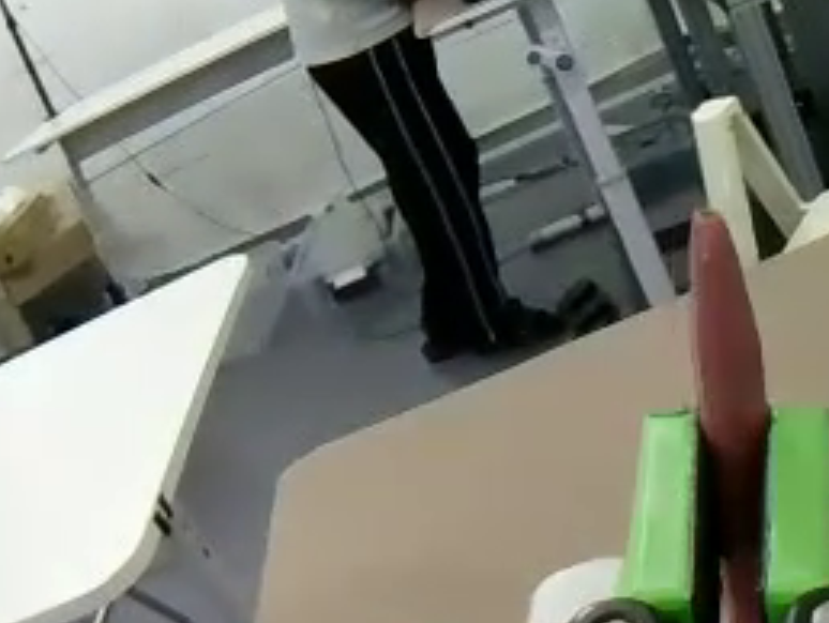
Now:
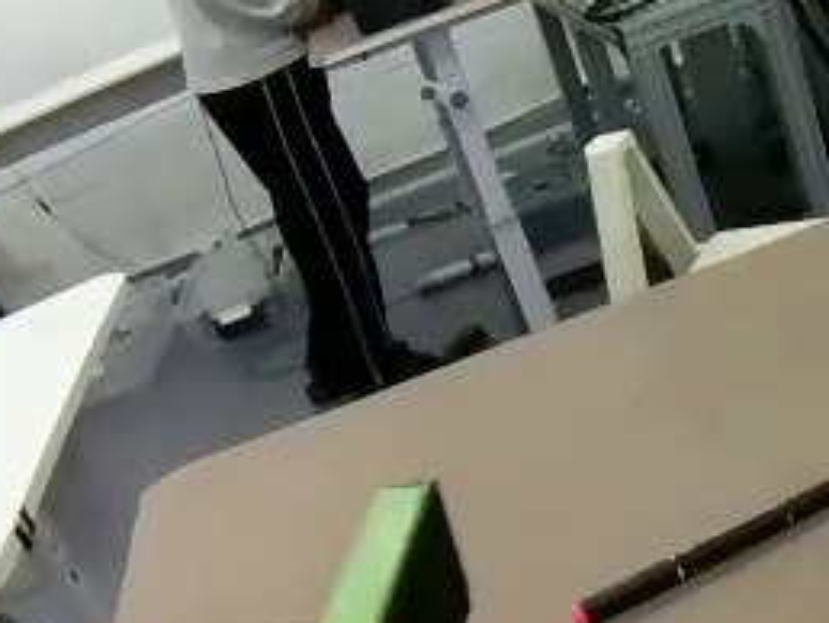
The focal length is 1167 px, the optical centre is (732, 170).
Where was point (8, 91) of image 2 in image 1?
[112, 70]
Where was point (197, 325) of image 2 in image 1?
[312, 289]
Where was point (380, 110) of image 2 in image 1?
[484, 70]
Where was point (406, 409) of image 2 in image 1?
[539, 384]
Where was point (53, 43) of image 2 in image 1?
[155, 19]
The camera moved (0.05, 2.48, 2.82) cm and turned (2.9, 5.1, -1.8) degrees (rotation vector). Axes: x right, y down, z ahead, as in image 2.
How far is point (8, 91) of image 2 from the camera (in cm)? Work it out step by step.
Match in image 1: (112, 70)
Lens distortion: too large to triangulate
Depth ≈ 349.1 cm
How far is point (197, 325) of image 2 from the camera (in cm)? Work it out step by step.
Match in image 1: (312, 289)
Lens distortion: too large to triangulate
Depth ≈ 357.2 cm
